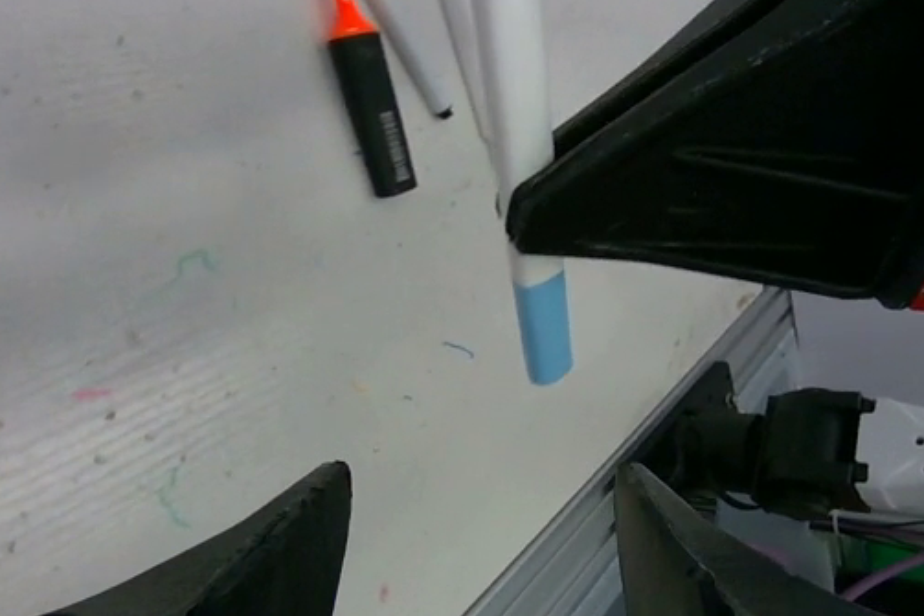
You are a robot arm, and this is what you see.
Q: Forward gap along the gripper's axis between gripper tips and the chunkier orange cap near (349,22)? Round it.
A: 24 cm
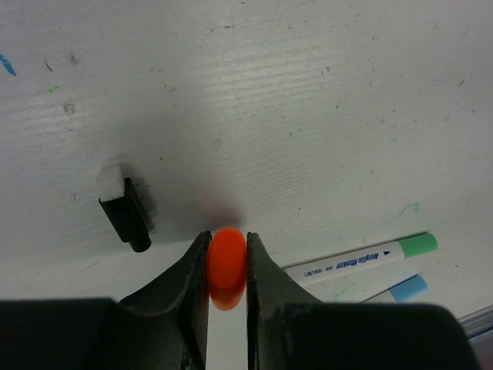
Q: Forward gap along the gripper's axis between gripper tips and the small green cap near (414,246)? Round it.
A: 3 cm
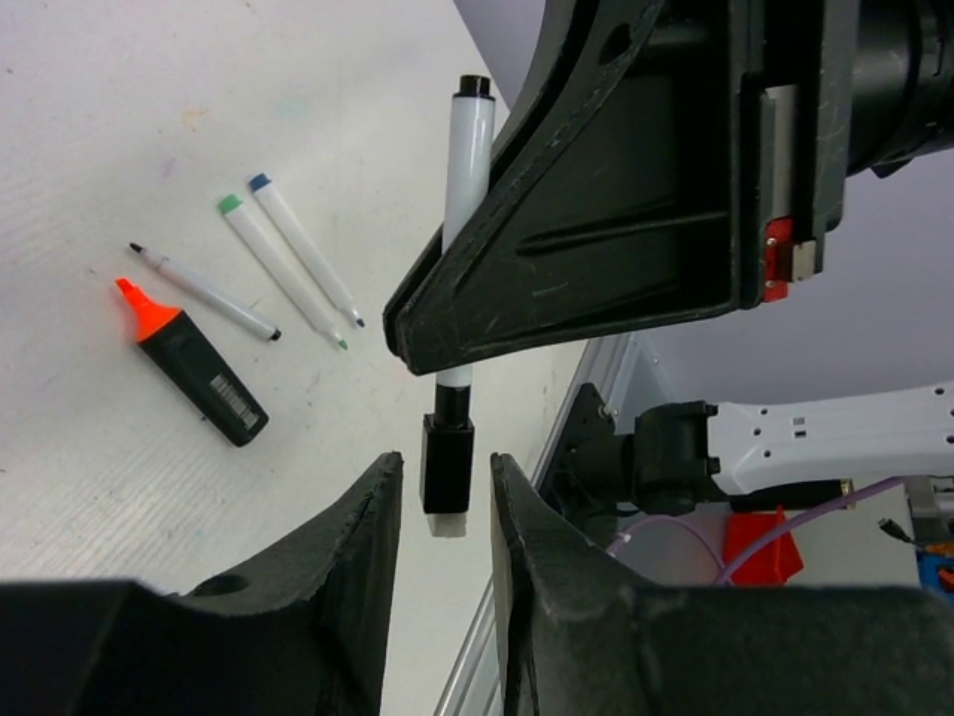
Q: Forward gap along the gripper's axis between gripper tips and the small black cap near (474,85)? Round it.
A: 4 cm
